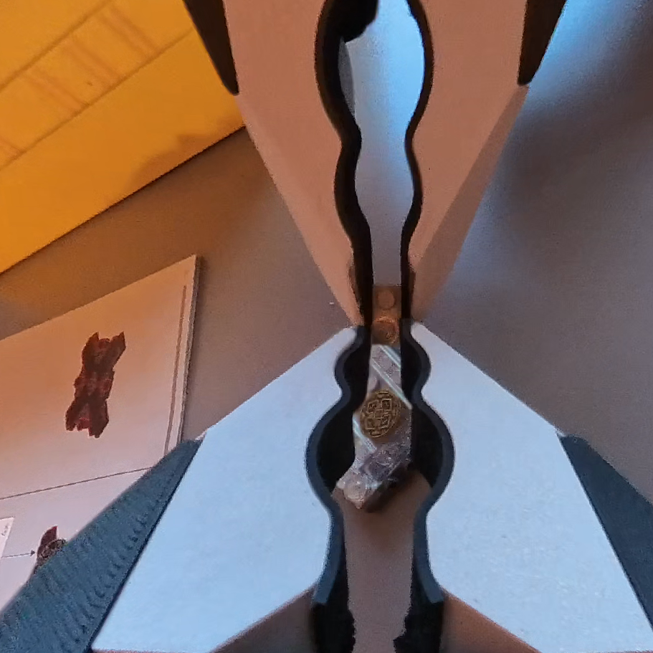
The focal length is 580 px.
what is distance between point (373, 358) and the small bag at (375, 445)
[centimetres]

The estimated distance from the small bag at (375, 445) to point (373, 358) is 3.0 centimetres.

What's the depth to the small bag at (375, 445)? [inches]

The camera is separated from the small bag at (375, 445) by 6.7 inches.

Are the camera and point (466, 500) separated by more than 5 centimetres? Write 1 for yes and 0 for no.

1

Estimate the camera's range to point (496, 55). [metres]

Point (496, 55) sits 0.121 metres from the camera.

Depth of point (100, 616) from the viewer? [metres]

Seen from the camera, point (100, 616) lies at a depth of 0.069 metres.

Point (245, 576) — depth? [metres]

Point (245, 576) is at a depth of 0.072 metres.

